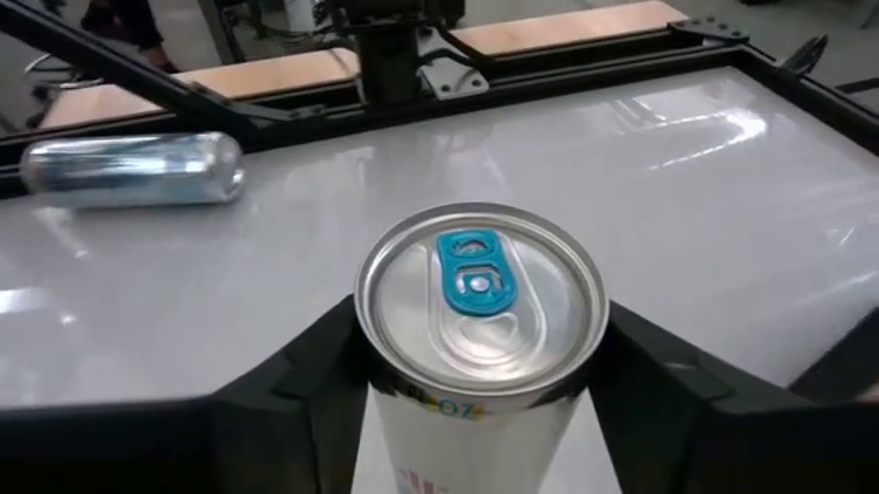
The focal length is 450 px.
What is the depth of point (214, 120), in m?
0.363
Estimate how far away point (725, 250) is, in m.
0.296
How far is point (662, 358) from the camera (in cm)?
7.0
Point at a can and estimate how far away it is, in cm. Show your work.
Pixel: (175, 169)
Edge pixels: (130, 135), (133, 204)
Size in the image = √((133 − 130)² + (204 − 135)²) = 69 px
Real size ≈ 5.0 cm
Depth = focal length × real size / size in the image = 450 × 5.0 / 69 = 32.6 cm
